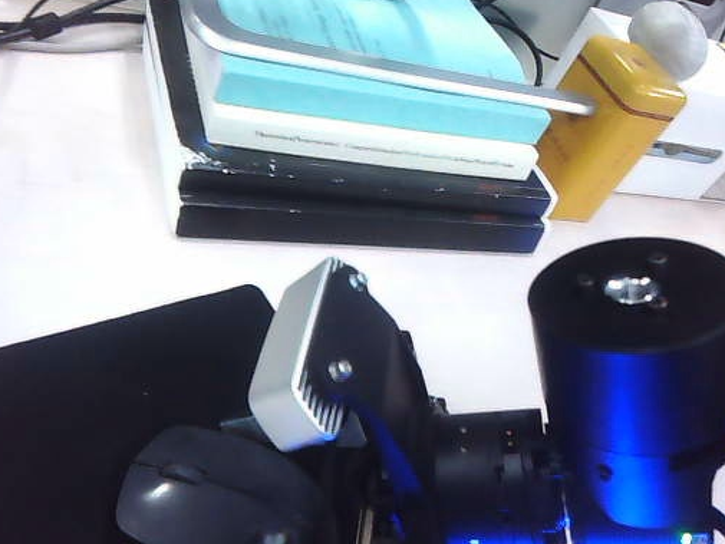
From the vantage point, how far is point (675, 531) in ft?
0.734

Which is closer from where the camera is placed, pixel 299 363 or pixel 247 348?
pixel 299 363

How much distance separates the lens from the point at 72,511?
0.904ft

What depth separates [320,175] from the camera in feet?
1.402

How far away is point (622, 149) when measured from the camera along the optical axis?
538 millimetres

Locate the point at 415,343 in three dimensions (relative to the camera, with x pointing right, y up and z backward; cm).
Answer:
(3.4, -4.6, -42.1)

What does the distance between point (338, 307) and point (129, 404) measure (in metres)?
0.157

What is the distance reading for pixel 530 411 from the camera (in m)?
0.252

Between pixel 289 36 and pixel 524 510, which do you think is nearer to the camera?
pixel 524 510

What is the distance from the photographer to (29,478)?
0.912ft

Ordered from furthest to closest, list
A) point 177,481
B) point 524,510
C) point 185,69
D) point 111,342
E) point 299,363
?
1. point 185,69
2. point 111,342
3. point 177,481
4. point 524,510
5. point 299,363

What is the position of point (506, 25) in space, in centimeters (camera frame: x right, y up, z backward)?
(14.7, 25.4, -68.3)

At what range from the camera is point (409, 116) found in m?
0.447

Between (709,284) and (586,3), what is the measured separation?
23.25 inches

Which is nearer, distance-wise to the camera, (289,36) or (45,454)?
(45,454)

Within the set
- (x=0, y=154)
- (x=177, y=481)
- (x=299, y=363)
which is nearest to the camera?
(x=299, y=363)

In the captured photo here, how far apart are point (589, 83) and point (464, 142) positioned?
142 millimetres

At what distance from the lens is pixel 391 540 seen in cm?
24.3

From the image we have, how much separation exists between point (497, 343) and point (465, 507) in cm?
22.2

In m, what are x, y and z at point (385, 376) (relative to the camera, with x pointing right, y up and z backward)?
(0.008, -0.036, -0.225)

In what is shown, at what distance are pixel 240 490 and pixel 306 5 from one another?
0.342 metres

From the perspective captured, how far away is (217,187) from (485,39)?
27.3cm

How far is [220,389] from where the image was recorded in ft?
1.124
